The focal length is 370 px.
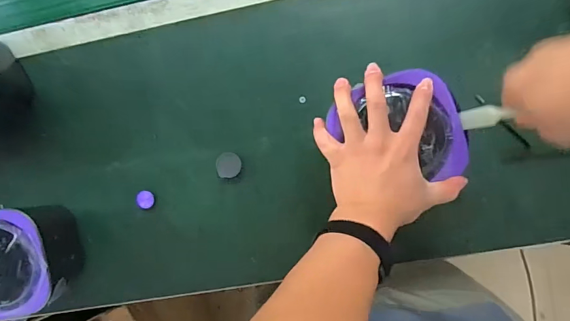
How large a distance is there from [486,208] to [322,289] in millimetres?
367

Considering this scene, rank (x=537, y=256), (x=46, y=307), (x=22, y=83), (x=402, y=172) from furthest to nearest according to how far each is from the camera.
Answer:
(x=537, y=256)
(x=22, y=83)
(x=46, y=307)
(x=402, y=172)

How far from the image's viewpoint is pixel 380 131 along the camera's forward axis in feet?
1.364

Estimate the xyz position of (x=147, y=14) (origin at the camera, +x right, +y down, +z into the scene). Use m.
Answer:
(-0.200, -0.210, 0.531)

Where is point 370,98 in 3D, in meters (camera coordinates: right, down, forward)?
(0.091, -0.067, 0.421)

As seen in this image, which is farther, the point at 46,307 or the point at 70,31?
the point at 70,31

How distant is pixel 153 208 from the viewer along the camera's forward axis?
0.550 m

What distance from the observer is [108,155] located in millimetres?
539

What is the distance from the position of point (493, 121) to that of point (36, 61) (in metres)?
0.603

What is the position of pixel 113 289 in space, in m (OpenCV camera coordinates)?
(-0.256, 0.192, 0.527)

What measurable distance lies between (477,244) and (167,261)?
0.458m

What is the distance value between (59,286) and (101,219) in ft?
0.359

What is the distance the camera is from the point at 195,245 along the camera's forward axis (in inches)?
22.08

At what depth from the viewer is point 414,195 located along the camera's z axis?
39.8 centimetres

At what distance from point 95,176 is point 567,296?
163.5 centimetres

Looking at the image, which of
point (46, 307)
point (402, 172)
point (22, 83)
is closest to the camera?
point (402, 172)

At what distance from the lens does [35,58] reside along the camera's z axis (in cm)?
52.8

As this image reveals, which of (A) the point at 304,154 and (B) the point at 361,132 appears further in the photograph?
(A) the point at 304,154

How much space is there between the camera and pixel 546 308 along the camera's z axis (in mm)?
1445

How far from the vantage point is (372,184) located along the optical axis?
0.403 m

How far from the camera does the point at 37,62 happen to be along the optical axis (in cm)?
52.9

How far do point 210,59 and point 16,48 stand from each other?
28.9 centimetres
